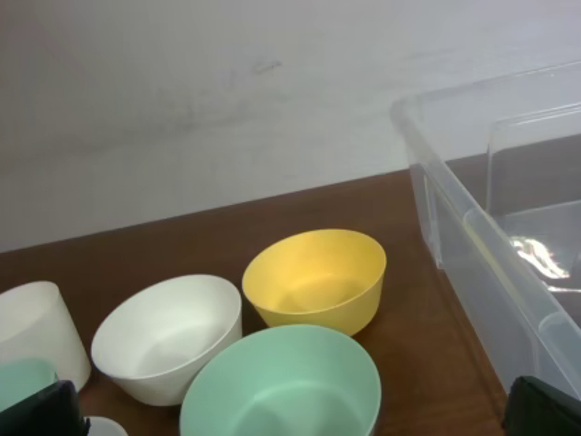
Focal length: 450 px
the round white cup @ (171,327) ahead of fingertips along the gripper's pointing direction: 250 millimetres
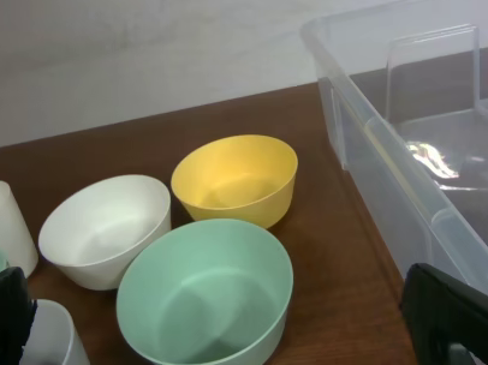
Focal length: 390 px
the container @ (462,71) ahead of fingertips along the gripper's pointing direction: 358 millimetres
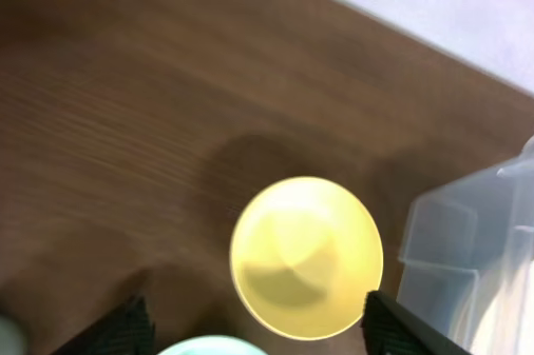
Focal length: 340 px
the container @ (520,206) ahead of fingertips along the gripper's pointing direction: 111 millimetres
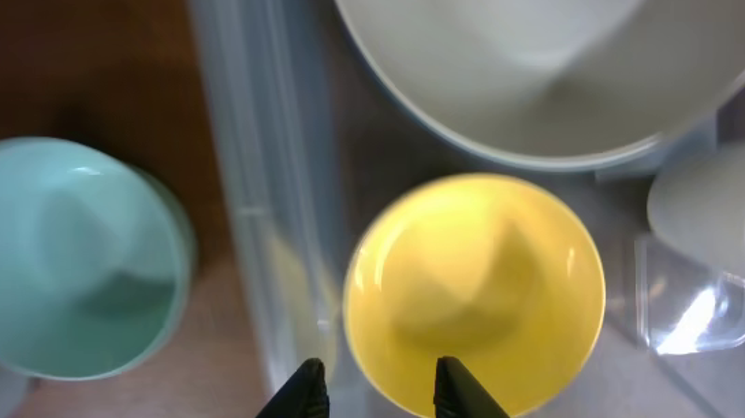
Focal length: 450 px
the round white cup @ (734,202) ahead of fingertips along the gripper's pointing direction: 98 millimetres
